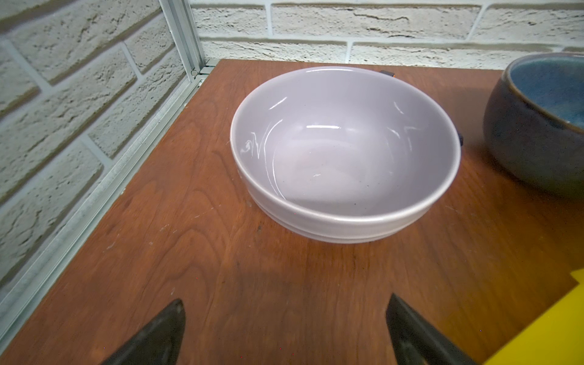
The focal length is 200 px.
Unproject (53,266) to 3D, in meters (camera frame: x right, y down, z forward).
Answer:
(-0.219, 0.067, 0.192)

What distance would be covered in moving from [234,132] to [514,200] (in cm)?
24.6

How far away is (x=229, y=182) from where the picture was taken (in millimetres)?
209

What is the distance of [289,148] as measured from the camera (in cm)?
20.4

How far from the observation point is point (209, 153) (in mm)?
239

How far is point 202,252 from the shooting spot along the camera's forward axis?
16.8 centimetres

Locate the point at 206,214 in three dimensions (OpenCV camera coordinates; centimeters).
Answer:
(-7.5, 2.2, 18.9)

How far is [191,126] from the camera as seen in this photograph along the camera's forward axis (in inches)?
10.74

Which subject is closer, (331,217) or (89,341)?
(331,217)

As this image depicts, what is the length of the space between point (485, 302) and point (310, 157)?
0.162 meters

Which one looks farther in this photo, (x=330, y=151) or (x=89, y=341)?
(x=330, y=151)

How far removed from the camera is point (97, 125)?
0.249 metres

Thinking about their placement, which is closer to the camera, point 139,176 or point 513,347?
point 513,347

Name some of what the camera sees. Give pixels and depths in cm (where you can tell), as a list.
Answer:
- lilac bowl (344,154): 20.4 cm
- dark-blue bowl (543,120)

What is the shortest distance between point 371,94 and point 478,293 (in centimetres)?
16.7

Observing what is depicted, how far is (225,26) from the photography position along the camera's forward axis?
366 millimetres

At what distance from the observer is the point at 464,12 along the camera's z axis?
316 mm

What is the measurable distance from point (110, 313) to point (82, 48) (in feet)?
0.859
